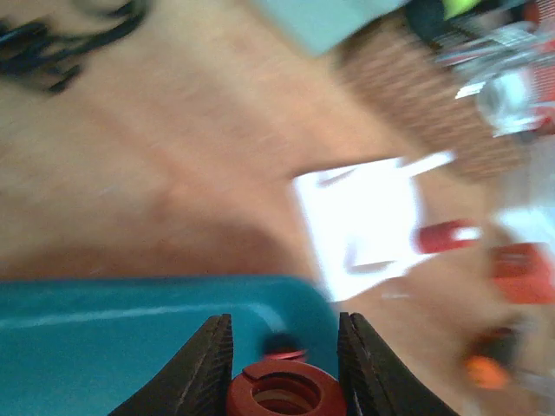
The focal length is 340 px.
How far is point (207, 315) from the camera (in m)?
0.250
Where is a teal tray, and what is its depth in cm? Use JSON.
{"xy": [83, 342], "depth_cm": 20.5}
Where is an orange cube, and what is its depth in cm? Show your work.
Location: (523, 270)
Opposite edges: (523, 243), (523, 303)
Size in pixels = 303 − 243 = 60 px
Actual size ≈ 8.1 cm
Distance from the camera = focal length × actual size ÷ size in pixels = 340 × 8.1 ÷ 60 = 45.9 cm
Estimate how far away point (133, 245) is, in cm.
23.7
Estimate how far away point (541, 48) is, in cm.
38.7
